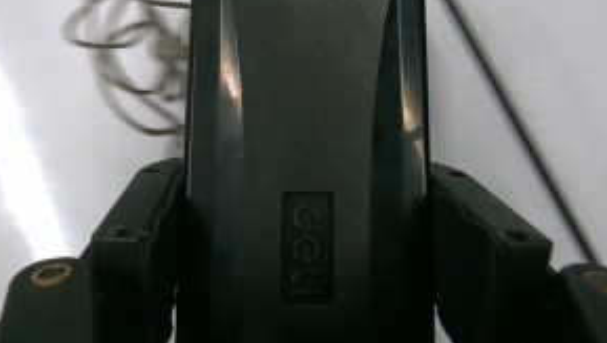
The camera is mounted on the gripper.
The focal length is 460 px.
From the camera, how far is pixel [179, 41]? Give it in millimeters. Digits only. 118
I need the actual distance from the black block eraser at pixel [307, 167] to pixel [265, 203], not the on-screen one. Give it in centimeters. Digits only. 0.9
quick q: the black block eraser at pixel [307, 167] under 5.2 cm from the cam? nope
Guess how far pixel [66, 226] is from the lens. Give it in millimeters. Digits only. 109
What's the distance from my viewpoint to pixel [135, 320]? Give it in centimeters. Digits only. 6.2
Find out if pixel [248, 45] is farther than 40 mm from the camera yep
